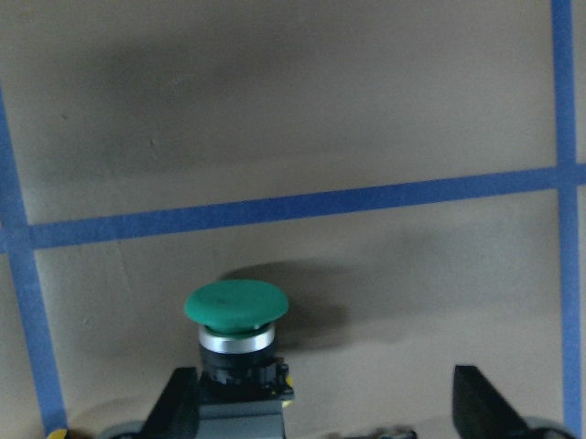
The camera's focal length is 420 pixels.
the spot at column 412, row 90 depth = 0.180 metres
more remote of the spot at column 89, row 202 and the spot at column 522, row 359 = the spot at column 522, row 359
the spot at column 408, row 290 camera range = 0.189 metres
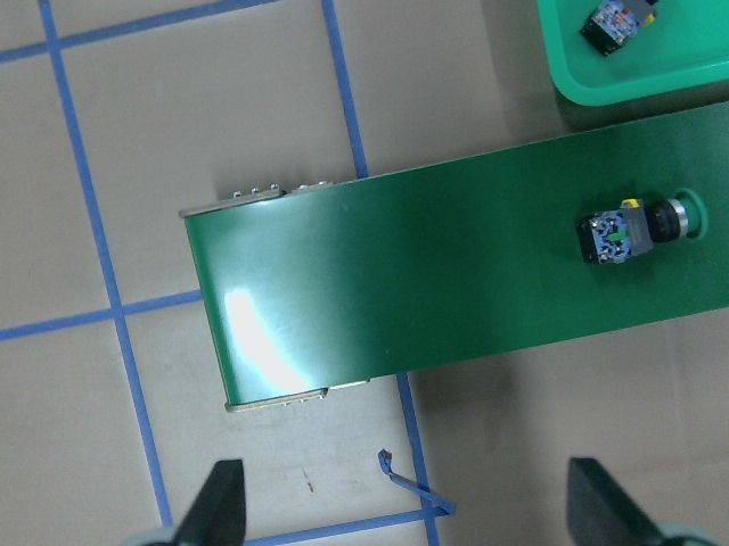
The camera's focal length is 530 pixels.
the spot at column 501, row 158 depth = 0.382 metres
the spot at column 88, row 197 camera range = 0.463 metres
